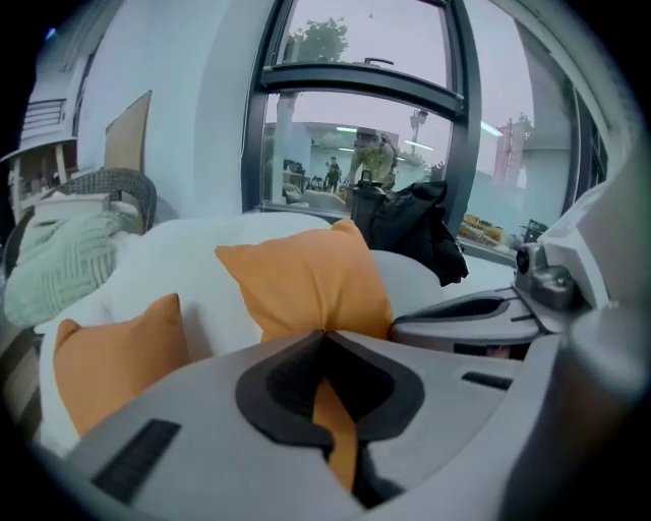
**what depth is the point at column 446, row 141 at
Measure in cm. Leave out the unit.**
48.5

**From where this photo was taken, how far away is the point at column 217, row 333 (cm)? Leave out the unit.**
17.6

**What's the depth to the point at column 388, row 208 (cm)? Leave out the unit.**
38.6

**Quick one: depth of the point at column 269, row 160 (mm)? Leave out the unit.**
683

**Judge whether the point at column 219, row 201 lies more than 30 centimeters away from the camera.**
yes

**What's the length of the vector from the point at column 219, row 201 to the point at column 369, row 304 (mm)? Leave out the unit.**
588

